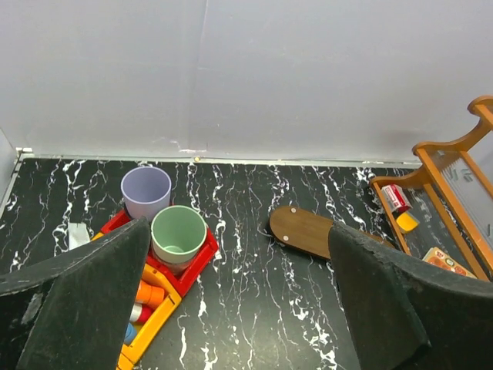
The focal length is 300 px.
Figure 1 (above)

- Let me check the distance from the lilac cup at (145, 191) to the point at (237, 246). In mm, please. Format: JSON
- {"answer_mm": 227}
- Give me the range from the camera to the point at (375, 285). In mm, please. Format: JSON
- {"answer_mm": 96}
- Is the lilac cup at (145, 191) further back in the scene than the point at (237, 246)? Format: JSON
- {"answer": false}
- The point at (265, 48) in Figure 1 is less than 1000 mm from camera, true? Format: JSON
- {"answer": true}
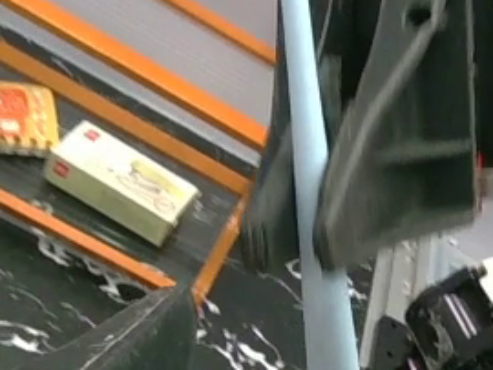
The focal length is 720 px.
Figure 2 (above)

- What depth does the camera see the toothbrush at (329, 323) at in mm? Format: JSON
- {"answer_mm": 170}
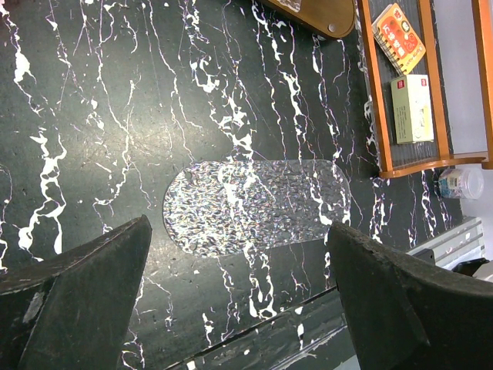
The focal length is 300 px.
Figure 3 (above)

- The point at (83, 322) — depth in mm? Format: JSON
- {"answer_mm": 87}
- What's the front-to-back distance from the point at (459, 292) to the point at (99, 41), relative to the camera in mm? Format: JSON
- {"answer_mm": 253}
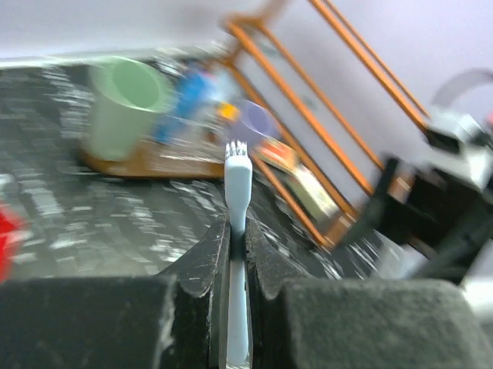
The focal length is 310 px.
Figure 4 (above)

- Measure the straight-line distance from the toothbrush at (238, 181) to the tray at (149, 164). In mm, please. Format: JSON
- {"answer_mm": 393}
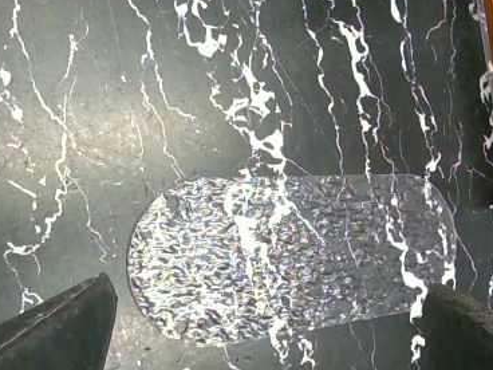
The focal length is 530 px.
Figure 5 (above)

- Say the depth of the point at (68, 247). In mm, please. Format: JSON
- {"answer_mm": 326}
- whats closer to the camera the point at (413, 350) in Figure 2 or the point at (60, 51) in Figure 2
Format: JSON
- {"answer": "point at (413, 350) in Figure 2"}
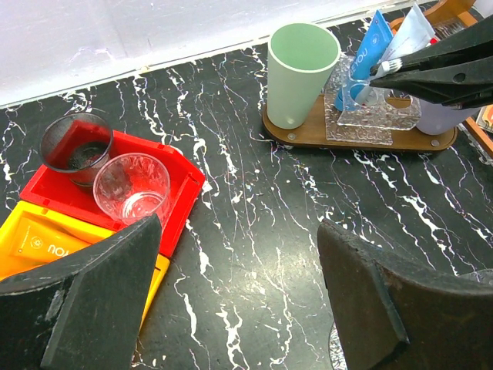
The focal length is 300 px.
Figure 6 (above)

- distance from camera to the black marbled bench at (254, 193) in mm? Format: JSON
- {"answer_mm": 442}
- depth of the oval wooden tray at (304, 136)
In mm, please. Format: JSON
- {"answer_mm": 455}
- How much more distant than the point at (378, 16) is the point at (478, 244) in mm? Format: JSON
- {"answer_mm": 69}
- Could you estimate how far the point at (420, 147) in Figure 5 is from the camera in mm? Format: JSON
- {"answer_mm": 458}
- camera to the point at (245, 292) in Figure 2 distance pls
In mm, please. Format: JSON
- {"answer_mm": 630}
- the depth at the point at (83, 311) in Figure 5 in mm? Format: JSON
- {"answer_mm": 127}
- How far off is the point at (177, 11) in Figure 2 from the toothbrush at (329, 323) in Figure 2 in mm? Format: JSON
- {"answer_mm": 489}
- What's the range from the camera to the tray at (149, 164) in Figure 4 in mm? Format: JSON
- {"answer_mm": 478}
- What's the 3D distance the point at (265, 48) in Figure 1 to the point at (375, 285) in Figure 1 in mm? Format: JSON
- {"answer_mm": 585}
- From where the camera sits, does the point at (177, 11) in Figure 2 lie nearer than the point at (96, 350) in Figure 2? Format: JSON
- {"answer": false}
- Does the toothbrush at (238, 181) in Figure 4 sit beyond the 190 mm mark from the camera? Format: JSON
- {"answer": false}
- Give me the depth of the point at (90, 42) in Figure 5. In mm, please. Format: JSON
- {"answer_mm": 342}
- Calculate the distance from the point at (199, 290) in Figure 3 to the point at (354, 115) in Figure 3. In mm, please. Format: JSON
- {"answer_mm": 359}
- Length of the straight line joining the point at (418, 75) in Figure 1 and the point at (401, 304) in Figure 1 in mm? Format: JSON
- {"answer_mm": 781}
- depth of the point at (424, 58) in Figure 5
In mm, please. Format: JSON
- {"answer_mm": 467}
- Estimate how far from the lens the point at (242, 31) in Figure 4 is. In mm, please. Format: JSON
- {"answer_mm": 650}
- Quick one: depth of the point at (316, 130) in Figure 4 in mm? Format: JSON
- {"answer_mm": 593}
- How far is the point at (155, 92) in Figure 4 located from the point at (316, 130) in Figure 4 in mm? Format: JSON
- {"answer_mm": 317}
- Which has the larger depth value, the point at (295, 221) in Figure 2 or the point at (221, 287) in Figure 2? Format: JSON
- {"answer": "point at (221, 287) in Figure 2"}
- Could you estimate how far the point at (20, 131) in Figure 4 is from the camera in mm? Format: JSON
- {"answer_mm": 414}
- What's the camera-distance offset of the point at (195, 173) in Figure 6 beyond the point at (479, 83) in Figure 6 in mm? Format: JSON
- {"answer_mm": 157}
